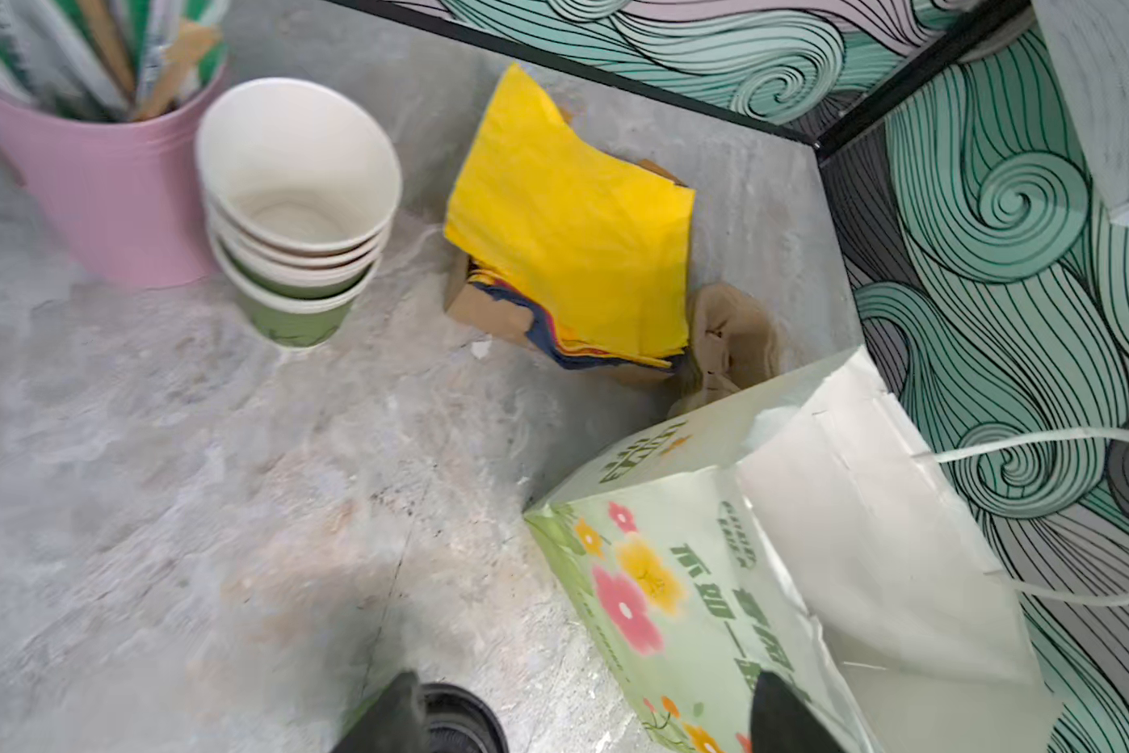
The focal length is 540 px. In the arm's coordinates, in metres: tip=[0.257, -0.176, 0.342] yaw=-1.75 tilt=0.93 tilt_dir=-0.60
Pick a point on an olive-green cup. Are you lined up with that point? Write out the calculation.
Olive-green cup: at (294, 320)
Where the gripper would land if lowered vertically: (355, 621)
Offset right in the image ≈ -0.065 m
Offset up in the image ≈ 0.164 m
Image right, in the arm's axes = (cos(yaw), sin(yaw)) = (cos(-1.75), sin(-1.75)) = (-0.178, -0.984)
Image up, in the arm's axes = (-sin(yaw), cos(yaw)) = (0.984, -0.178)
Move = offset right * image right + offset up * image up = -0.065 * (-0.178, -0.984) + 0.164 * (0.984, -0.178) = (0.173, 0.035) m
New position = tip + move = (0.257, -0.176) + (0.173, 0.035) = (0.430, -0.141) m
Length of the move = sqrt(0.173^2 + 0.035^2) = 0.177 m
Lined up (within 0.02 m)? 0.177 >= 0.02, so no
